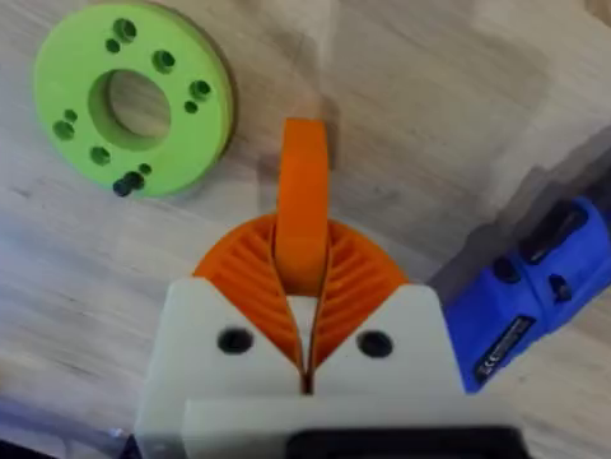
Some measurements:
the spot at pixel (497, 103) depth from viewpoint - 23.4 cm.
camera depth of the spot at pixel (577, 364) - 31.6 cm.
distance from camera to the spot at pixel (61, 425) - 35.5 cm.
estimated depth of the spot at pixel (597, 286) - 24.0 cm.
distance from camera to the spot at pixel (410, 148) - 24.5 cm.
the spot at pixel (410, 148) to the spot at pixel (489, 182) straight line - 4.8 cm.
